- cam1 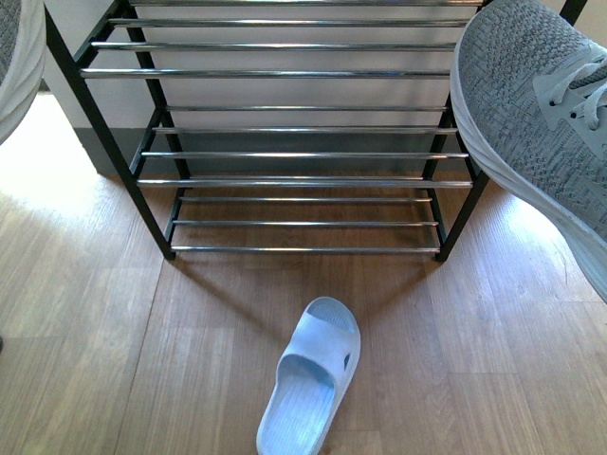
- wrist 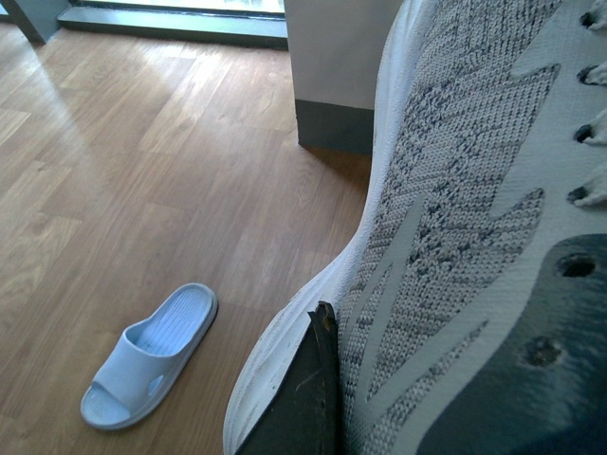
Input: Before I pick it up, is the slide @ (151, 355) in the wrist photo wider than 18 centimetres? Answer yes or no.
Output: No.
